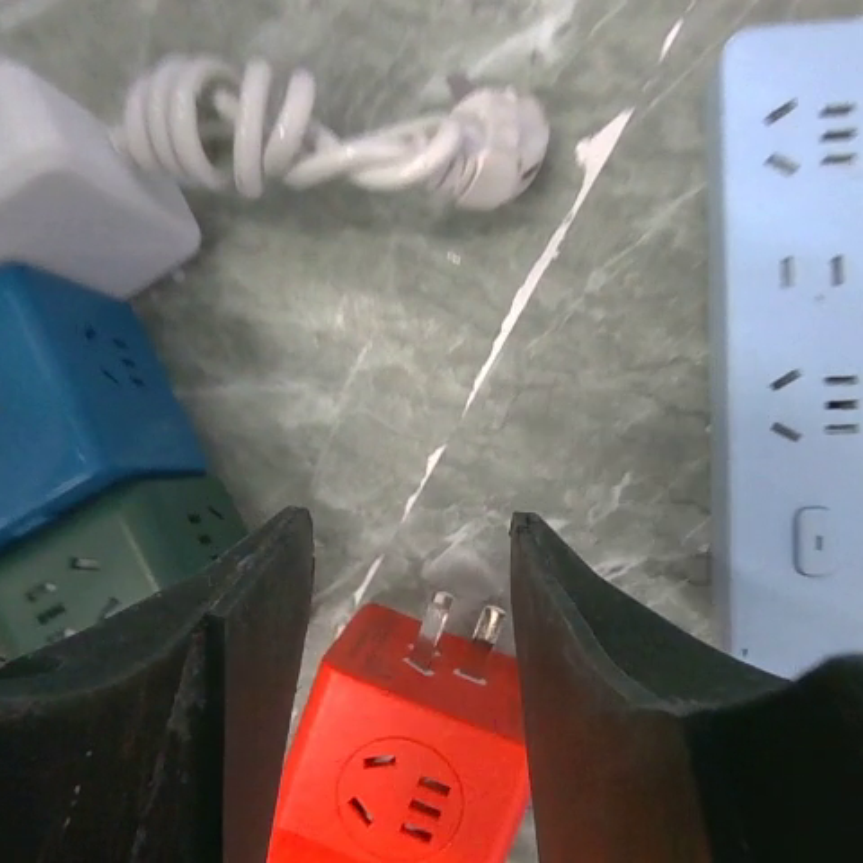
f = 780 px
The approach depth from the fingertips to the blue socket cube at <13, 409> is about 4.2 centimetres.
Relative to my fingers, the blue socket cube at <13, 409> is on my left.
